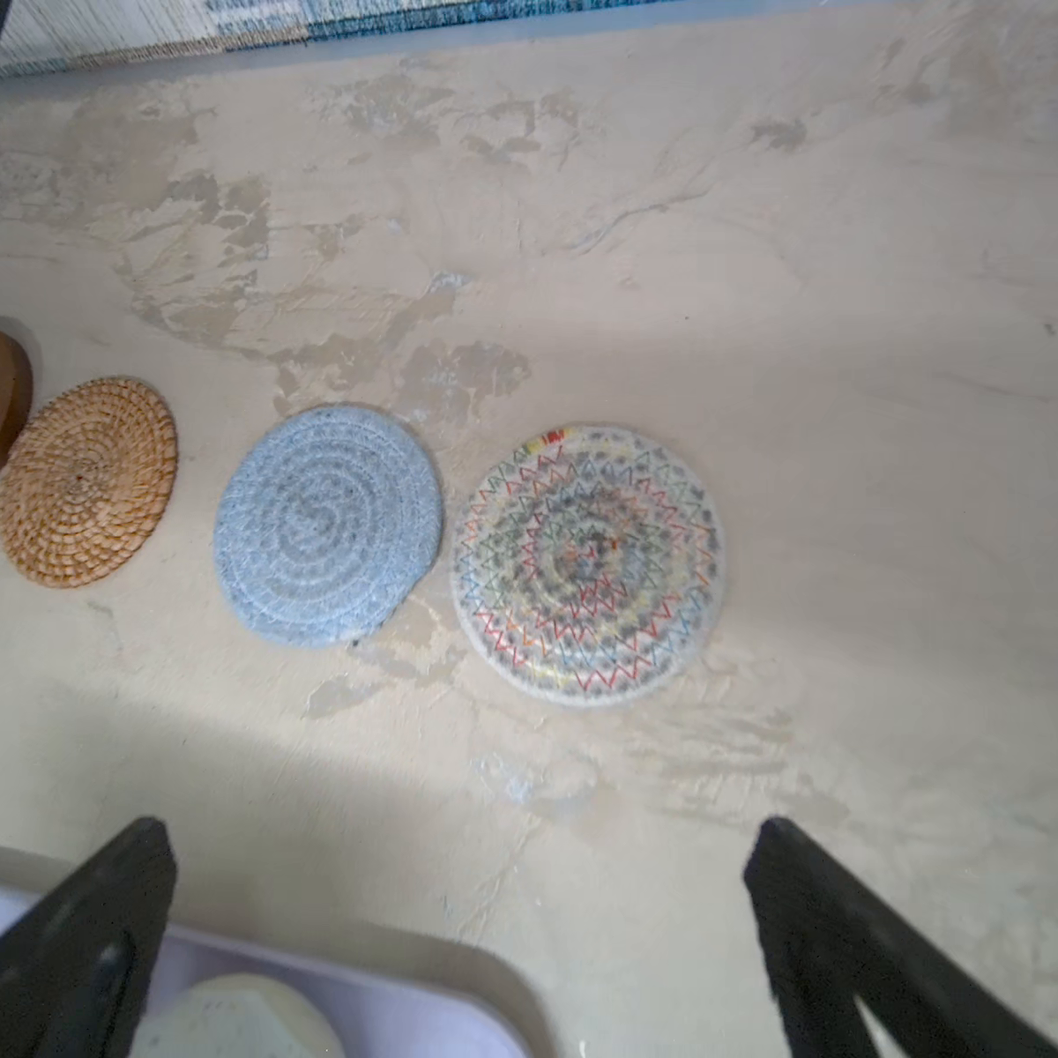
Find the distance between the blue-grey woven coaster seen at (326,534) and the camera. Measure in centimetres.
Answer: 26.5
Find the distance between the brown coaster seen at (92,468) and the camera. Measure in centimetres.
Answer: 30.9
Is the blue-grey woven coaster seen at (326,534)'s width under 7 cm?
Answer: No
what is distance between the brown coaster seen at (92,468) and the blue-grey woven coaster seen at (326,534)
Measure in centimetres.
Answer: 14.3
